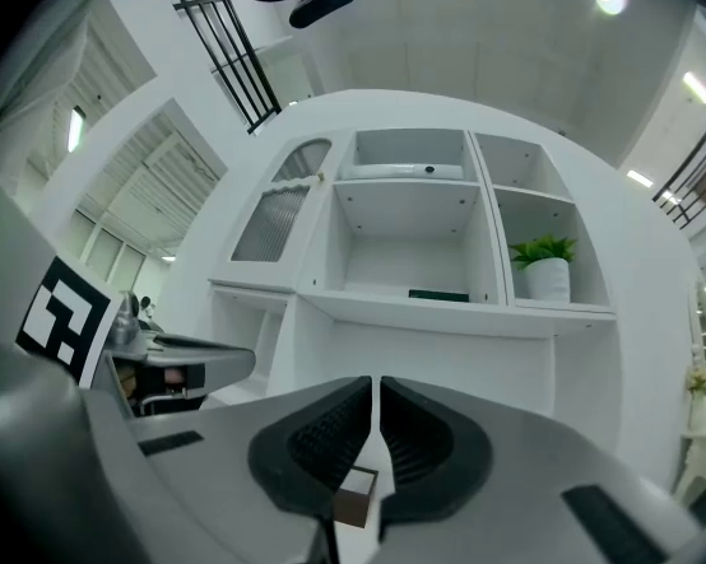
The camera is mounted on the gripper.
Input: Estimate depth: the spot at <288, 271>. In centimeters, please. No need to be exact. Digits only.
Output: 40
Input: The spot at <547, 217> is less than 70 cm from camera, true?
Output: yes
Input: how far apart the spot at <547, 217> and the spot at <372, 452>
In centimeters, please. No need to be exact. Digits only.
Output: 81
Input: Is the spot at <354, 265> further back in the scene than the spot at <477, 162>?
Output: yes
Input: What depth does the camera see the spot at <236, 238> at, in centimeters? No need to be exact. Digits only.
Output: 50
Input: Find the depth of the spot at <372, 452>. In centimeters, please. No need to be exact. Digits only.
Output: 40
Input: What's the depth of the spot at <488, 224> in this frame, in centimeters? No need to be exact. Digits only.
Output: 34
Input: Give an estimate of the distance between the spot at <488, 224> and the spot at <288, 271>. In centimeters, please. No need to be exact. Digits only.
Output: 43
